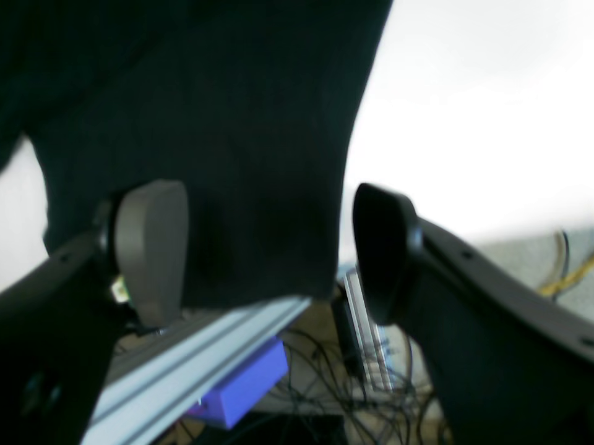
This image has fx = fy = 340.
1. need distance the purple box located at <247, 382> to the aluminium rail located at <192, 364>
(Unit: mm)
74 mm.
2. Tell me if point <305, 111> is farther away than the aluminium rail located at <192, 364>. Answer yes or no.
No.
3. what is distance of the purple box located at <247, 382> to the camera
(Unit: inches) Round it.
14 in.
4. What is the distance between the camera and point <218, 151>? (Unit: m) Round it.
0.21 m.
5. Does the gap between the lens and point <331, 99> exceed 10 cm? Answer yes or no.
Yes.
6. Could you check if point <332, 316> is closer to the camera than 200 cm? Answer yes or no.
Yes.
